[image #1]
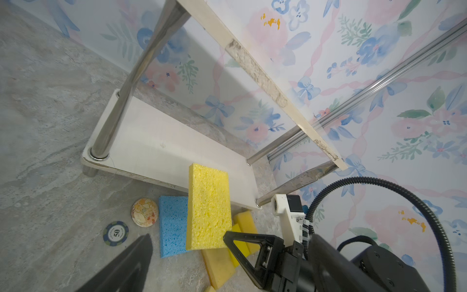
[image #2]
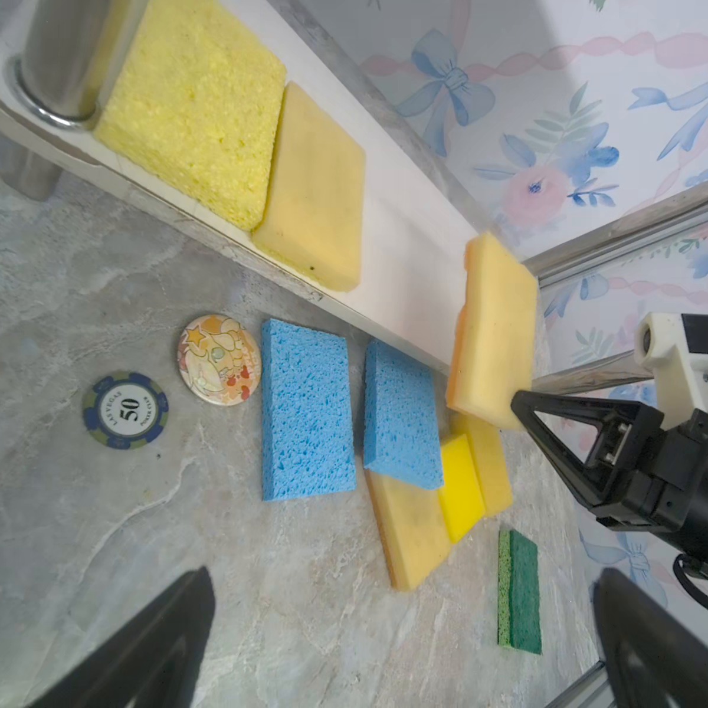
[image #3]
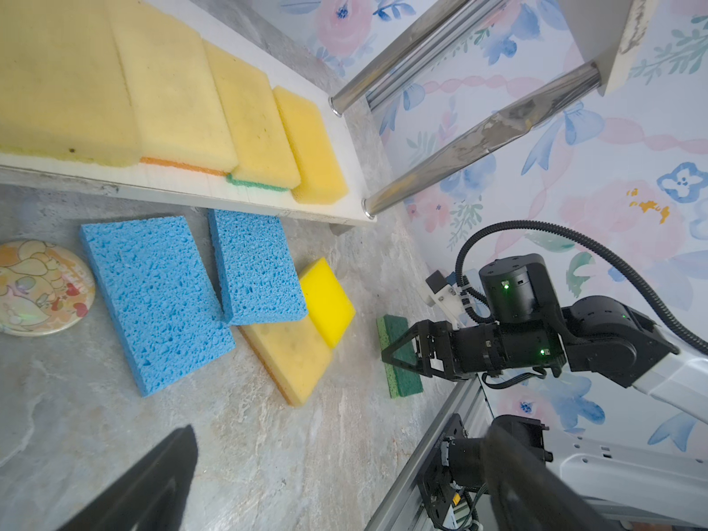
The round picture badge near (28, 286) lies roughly twenty-one centimetres from the fingertips.
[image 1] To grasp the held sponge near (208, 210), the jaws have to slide left.
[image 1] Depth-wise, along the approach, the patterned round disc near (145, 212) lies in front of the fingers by twenty centimetres.
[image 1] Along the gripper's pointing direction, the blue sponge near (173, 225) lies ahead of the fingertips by twenty centimetres.
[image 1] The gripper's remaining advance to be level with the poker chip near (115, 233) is fifteen centimetres.
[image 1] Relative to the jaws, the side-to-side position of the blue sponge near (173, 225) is twelve centimetres left.
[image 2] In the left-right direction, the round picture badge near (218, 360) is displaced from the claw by twelve centimetres left.
